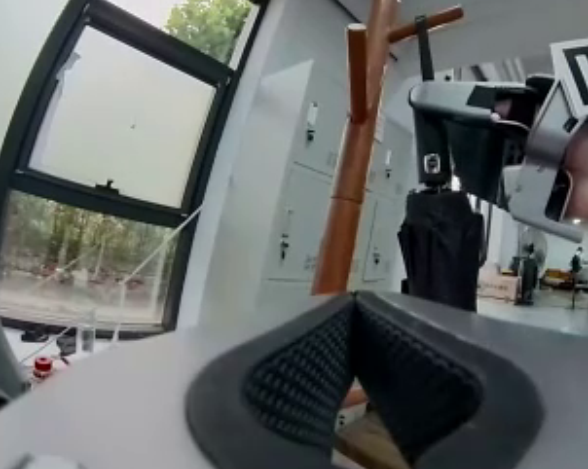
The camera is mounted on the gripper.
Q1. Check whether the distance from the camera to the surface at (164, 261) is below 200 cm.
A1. Yes

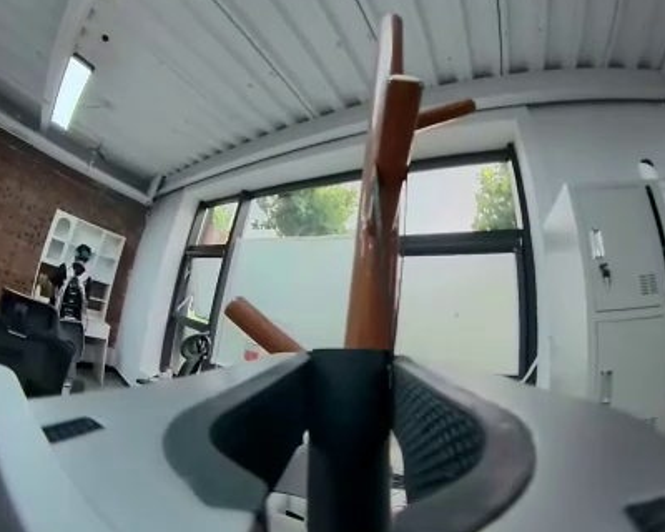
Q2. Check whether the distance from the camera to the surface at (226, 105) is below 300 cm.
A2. Yes

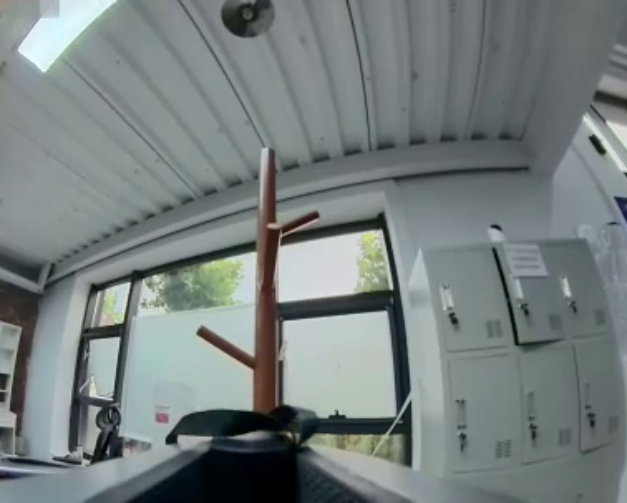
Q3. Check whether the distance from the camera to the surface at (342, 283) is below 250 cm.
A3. Yes

